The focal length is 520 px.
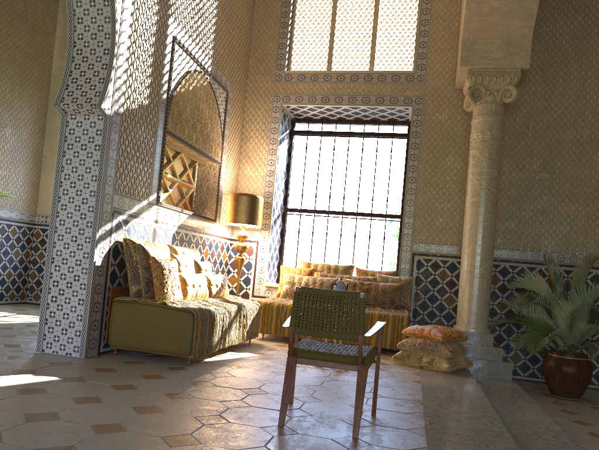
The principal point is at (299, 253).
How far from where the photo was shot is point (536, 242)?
1012 centimetres

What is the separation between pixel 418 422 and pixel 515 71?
717 cm

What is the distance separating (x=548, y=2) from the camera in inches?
406

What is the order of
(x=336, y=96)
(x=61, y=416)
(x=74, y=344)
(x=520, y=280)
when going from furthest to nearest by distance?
(x=336, y=96) > (x=520, y=280) > (x=74, y=344) > (x=61, y=416)

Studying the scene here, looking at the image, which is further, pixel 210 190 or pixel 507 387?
pixel 210 190

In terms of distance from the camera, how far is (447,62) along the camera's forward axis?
10.7 metres

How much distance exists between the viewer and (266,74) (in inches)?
453

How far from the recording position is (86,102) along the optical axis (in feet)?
21.4

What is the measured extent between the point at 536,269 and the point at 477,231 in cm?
165

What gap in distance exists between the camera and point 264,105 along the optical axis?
37.7ft

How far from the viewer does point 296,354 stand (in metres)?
4.65

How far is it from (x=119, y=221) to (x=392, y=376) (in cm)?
435

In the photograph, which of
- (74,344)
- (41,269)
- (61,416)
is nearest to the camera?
(61,416)

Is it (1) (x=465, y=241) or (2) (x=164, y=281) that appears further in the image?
(1) (x=465, y=241)

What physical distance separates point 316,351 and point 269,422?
736mm

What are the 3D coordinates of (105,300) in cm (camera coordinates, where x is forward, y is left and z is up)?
(691, 259, -62)

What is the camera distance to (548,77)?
33.6ft

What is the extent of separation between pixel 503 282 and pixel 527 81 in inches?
158

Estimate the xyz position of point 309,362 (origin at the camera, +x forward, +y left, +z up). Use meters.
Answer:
(4.63, -0.09, -0.97)

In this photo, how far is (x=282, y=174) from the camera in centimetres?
1192

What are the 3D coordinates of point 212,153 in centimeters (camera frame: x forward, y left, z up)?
(997, 168, 193)

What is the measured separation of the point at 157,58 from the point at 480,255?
21.0 feet

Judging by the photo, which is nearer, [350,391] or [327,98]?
[350,391]
